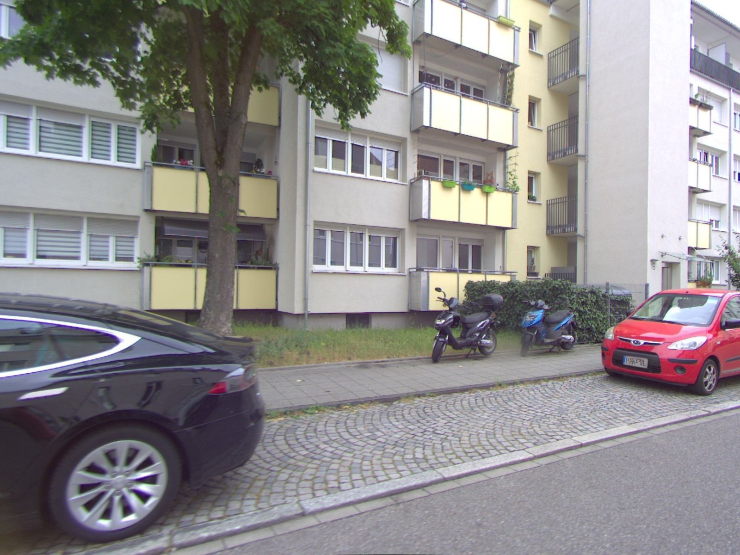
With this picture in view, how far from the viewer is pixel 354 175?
45.0 ft

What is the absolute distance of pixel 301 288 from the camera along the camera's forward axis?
12910 mm

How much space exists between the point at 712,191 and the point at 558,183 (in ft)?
39.9

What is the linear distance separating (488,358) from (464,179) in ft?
25.0

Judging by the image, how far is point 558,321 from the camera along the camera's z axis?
9.65 meters

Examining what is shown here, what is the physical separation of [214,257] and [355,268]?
549cm

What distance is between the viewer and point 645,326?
22.7 ft

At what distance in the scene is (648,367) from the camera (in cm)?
669

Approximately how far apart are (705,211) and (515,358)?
72.5 ft

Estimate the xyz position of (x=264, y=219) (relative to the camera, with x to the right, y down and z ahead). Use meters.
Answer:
(-3.42, -1.81, 15.13)

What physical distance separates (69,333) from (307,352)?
5.20m

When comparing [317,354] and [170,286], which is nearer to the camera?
[317,354]

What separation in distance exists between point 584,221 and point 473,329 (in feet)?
30.5

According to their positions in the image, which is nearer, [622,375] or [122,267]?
[622,375]

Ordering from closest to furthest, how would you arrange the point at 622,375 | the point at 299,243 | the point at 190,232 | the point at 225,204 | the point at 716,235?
the point at 622,375 → the point at 225,204 → the point at 299,243 → the point at 190,232 → the point at 716,235

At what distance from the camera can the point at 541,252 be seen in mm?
17386

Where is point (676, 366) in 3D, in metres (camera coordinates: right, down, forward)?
(4.49, 1.26, 6.43)

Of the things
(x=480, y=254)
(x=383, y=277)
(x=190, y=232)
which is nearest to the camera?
(x=383, y=277)

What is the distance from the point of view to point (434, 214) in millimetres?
14157

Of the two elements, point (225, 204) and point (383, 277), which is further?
point (383, 277)

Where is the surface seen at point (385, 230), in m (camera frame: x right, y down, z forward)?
(0.49, -1.45, 14.60)

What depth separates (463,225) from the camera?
15803 mm

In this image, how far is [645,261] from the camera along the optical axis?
548 inches
